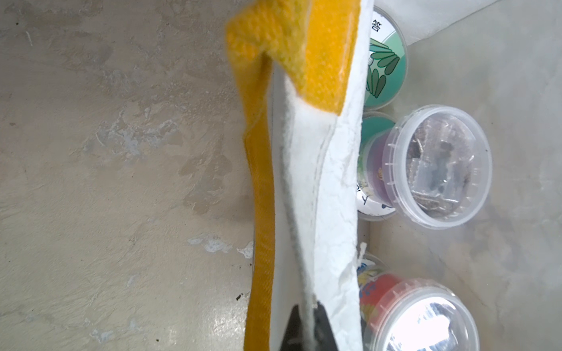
closer one? the surface at (73, 119) / the surface at (517, 49)
(a) the surface at (517, 49) (b) the surface at (73, 119)
-> (a)
The surface at (528, 76) — depth?
(a) 147 millimetres (b) 74 millimetres
-> (a)
I want to know how far the red-labelled tub seen at (424, 345) is from the camera.
(a) 159 millimetres (b) 330 millimetres (c) 686 millimetres
-> (a)
I want to know how far the surface at (170, 309) is from the red-labelled tub seen at (424, 345).
(a) 220 millimetres (b) 847 millimetres (c) 1663 millimetres (d) 432 millimetres
-> (a)
Need depth of the surface at (38, 265) from the camera.
(a) 27 millimetres (b) 57 millimetres (c) 254 millimetres (d) 120 millimetres
-> (c)
Is the surface at (284, 57) nearer to the point the photo was taken from than the green lid seen at (384, 60)?
(a) No (b) Yes
-> (b)
